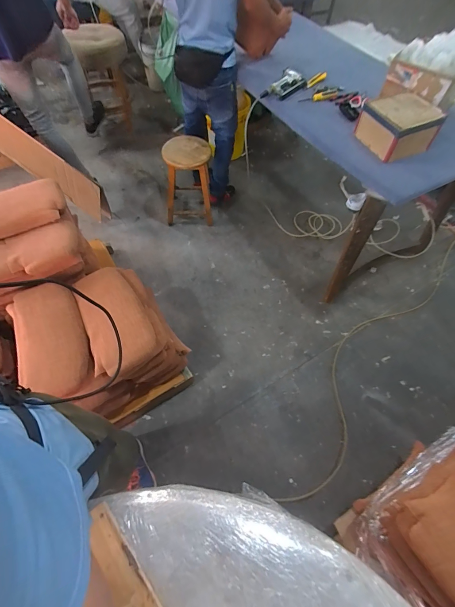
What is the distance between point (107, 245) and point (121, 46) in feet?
4.949

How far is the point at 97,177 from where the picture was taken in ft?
7.234

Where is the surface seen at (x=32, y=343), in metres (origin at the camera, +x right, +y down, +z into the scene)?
(-0.693, 0.140, 1.053)

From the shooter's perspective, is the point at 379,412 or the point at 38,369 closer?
the point at 38,369

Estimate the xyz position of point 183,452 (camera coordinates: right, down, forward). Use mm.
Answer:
(-181, 619, 1235)

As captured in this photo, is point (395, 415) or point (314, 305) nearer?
point (395, 415)

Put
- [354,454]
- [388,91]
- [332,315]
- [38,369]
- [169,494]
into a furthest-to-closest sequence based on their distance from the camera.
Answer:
[332,315] > [354,454] > [388,91] > [38,369] > [169,494]

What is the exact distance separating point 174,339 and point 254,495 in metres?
0.706

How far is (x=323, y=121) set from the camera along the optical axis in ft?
4.294

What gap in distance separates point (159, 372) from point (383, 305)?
4.219ft

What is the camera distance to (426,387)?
1.452 metres

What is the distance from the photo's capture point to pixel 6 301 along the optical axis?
1.169 meters

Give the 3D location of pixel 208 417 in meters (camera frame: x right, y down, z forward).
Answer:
(-0.086, 0.509, 1.331)

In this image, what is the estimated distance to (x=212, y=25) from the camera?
119.9cm

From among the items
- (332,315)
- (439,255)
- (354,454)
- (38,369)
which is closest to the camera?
(38,369)

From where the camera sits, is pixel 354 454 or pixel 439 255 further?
pixel 439 255

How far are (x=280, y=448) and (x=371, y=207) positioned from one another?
3.607 ft

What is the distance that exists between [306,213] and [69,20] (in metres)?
1.695

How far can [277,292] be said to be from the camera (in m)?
1.684

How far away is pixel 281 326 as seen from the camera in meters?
1.592

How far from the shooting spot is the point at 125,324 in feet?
3.415

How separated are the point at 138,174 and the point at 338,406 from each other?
204.9cm

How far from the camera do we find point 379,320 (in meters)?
1.636
